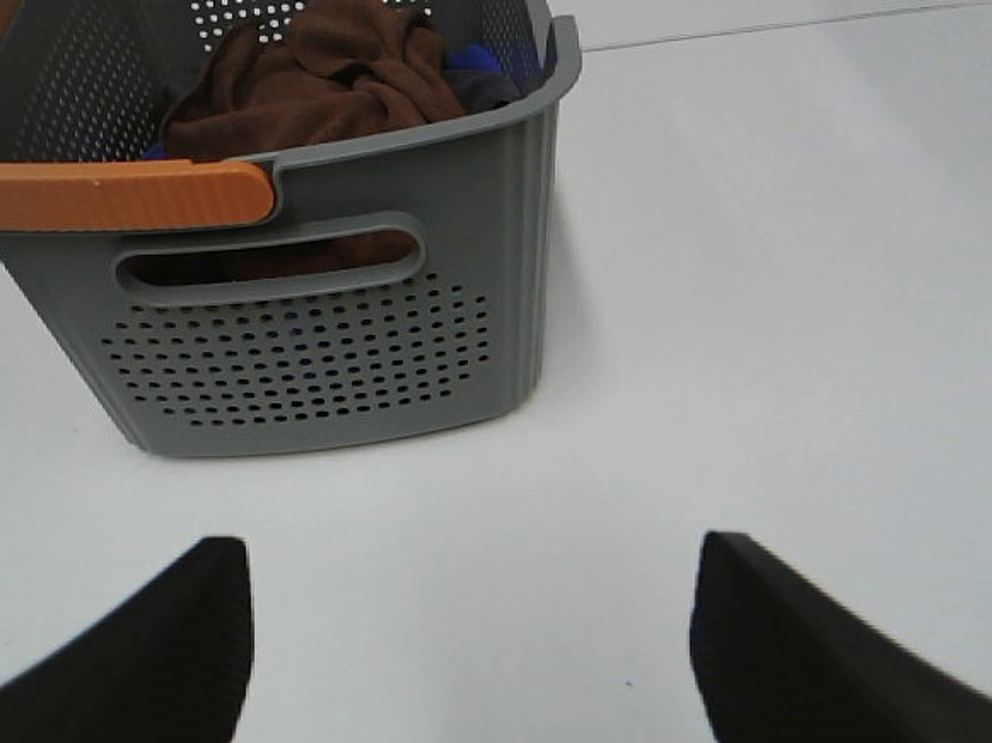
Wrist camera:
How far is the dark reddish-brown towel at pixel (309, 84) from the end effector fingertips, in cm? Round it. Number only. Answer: 43
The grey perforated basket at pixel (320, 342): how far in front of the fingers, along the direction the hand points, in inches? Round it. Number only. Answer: 10
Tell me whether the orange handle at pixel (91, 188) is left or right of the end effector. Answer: left
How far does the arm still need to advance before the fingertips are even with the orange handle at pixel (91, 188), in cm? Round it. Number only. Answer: 20
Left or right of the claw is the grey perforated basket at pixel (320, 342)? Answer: left
